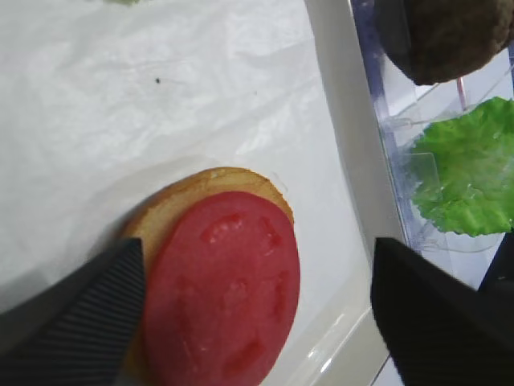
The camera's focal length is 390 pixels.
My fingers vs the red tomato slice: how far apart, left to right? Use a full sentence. To be in line with the red tomato slice, the fingertips should slide 0.015 metres left.
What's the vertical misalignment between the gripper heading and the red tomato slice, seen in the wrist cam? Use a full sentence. Measured in the wrist cam image, the red tomato slice's vertical distance from the end effector's aim line is 0.031 metres down.
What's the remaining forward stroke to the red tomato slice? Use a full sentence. In the gripper's forward direction, the gap from the tips to the red tomato slice measures 0.032 metres.
